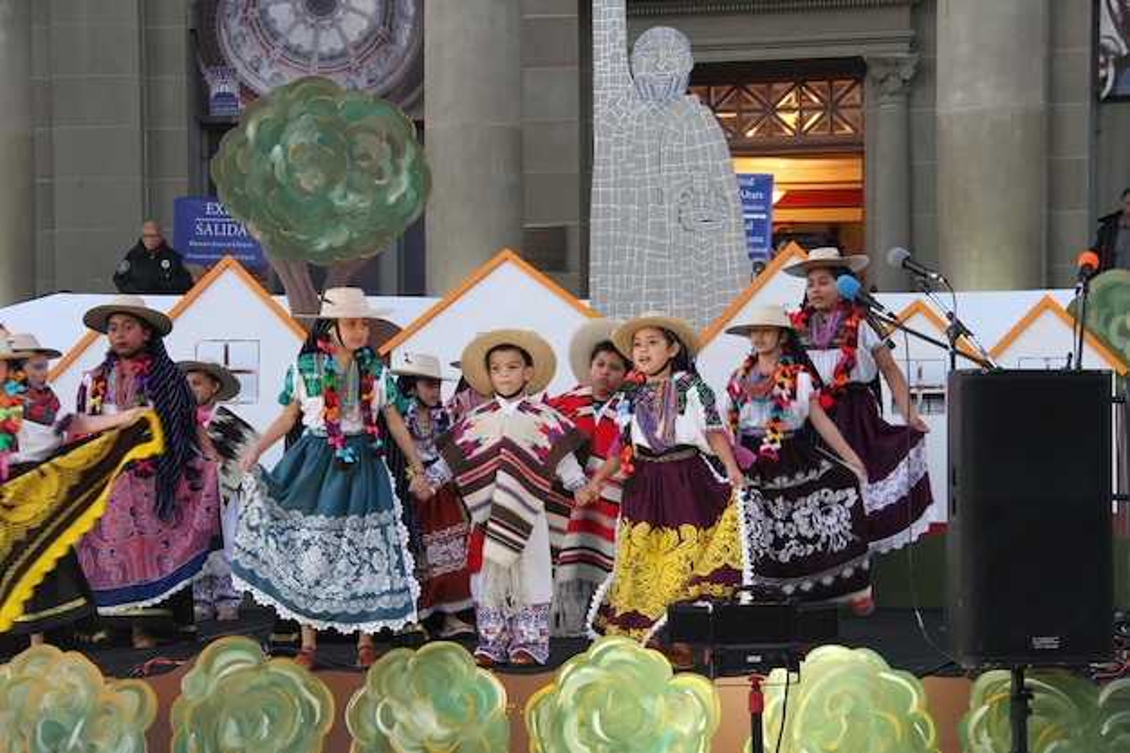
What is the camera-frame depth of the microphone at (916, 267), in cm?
1277.5
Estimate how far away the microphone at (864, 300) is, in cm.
1336.2
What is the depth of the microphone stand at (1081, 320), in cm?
1263.7
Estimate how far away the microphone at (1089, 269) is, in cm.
1272.9
